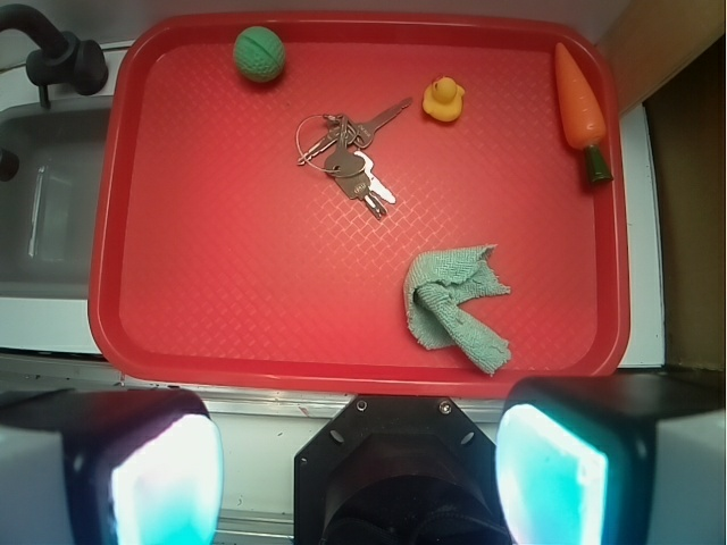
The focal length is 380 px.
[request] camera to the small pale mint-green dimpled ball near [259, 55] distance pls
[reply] 0.297 m
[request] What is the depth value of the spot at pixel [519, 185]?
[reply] 0.308 m
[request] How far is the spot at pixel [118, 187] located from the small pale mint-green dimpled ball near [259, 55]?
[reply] 0.160 m
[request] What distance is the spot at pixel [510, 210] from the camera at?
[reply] 0.306 m
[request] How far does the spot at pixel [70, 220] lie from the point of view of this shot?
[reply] 0.326 m
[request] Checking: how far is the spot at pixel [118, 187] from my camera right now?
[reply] 0.304 m
